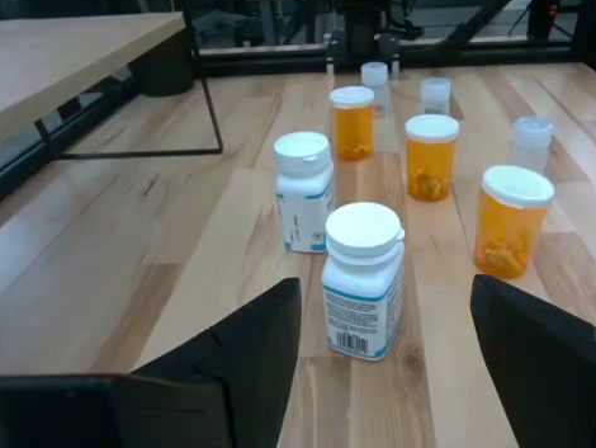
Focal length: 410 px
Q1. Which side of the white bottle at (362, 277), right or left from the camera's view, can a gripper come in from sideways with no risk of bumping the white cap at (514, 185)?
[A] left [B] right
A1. [A]

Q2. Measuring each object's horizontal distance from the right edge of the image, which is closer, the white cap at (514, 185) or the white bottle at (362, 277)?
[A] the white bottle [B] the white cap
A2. [B]

